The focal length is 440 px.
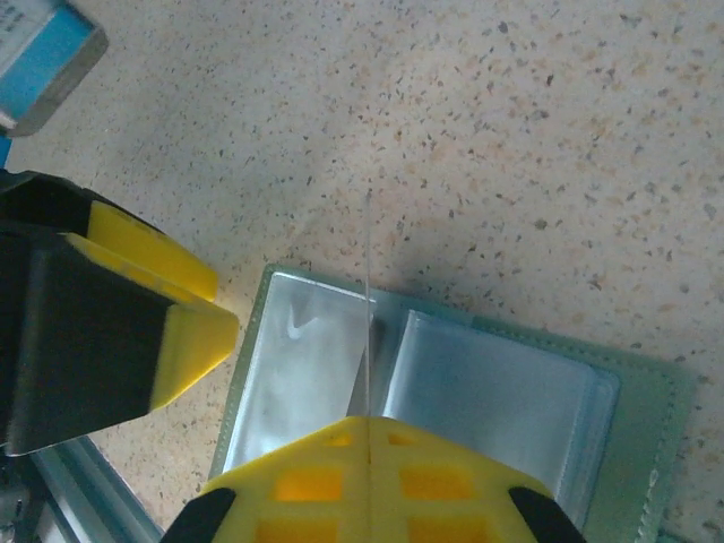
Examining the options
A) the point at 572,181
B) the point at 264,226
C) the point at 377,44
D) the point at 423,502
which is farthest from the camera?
the point at 264,226

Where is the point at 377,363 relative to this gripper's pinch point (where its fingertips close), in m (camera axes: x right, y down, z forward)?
(0.003, -0.004, 0.060)

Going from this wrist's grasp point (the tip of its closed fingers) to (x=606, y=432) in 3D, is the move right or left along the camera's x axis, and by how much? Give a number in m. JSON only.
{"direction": "right", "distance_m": 0.062}

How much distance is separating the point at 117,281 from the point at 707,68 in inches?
6.71

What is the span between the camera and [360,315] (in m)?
0.160

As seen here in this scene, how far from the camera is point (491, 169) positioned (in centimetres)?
15.0

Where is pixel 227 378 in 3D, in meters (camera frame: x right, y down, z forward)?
(-0.065, 0.049, 0.211)

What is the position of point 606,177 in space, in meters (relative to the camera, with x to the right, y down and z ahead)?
(0.071, -0.029, 0.129)

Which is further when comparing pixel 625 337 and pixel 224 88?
pixel 224 88

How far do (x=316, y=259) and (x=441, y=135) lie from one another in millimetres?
72

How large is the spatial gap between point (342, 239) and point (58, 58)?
4.26 inches

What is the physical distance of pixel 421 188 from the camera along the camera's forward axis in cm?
16.5

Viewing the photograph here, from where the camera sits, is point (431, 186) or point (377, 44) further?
point (377, 44)

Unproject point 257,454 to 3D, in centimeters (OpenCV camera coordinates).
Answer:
(-4.3, 7.2, 17.7)

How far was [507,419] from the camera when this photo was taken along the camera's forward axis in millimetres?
124

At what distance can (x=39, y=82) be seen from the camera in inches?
4.89

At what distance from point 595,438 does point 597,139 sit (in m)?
0.086

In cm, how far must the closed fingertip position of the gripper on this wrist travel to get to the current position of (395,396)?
5.5

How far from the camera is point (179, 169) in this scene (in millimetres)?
266

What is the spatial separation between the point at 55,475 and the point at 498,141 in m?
0.343

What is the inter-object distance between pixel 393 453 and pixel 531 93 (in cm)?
12.7

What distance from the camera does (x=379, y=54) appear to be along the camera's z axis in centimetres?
18.8

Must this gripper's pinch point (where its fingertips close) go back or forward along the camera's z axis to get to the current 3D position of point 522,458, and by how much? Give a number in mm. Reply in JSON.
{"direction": "forward", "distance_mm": 28}

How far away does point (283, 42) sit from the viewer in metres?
0.227

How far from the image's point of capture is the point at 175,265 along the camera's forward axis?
0.664 ft

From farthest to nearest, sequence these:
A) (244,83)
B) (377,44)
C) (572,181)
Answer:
(244,83) > (377,44) > (572,181)

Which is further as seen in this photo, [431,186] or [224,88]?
[224,88]
